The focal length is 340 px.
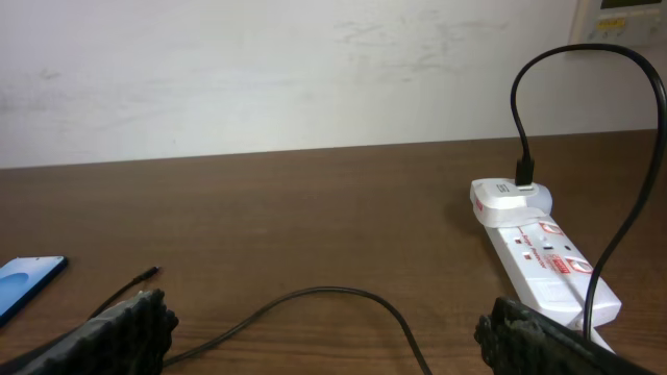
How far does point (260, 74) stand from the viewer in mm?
579

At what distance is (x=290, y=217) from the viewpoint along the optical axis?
0.44 m

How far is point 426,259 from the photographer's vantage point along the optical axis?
0.35 m

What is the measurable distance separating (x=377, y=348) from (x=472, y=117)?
1.508 feet

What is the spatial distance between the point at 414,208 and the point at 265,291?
21.3 cm

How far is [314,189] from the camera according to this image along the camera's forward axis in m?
0.50

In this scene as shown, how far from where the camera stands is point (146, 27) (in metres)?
0.55

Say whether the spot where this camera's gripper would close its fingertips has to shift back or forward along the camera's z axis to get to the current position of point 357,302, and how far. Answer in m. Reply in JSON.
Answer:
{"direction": "forward", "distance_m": 0.216}

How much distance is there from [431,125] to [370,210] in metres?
0.25

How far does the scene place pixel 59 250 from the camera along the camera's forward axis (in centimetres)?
42.5

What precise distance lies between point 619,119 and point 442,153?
31.8cm

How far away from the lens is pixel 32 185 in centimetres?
60.8

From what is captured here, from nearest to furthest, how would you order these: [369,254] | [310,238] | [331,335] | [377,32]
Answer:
[331,335] → [369,254] → [310,238] → [377,32]

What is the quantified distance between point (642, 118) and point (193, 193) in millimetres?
761

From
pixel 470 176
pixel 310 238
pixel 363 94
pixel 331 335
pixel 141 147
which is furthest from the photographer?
pixel 141 147

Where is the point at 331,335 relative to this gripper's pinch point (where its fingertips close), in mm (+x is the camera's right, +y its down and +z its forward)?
(1, 90, 187)

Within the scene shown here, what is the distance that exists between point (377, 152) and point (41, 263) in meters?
0.49

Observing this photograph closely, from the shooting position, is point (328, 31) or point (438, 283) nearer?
point (438, 283)

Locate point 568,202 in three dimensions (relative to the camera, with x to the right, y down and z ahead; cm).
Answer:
(29.5, 2.0, 41.5)

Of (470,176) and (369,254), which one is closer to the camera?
(369,254)

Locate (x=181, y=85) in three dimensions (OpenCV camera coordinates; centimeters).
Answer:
(-26.3, -17.7, 59.5)

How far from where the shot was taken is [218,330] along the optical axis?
0.30 m

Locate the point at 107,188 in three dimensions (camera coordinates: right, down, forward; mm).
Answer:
(-378, 3, 570)

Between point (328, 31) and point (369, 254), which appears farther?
point (328, 31)

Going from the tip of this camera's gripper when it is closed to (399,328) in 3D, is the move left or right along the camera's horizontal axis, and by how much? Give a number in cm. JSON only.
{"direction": "right", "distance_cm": 5.8}

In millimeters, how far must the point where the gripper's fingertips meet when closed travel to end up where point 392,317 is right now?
220

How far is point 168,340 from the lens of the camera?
0.10 metres
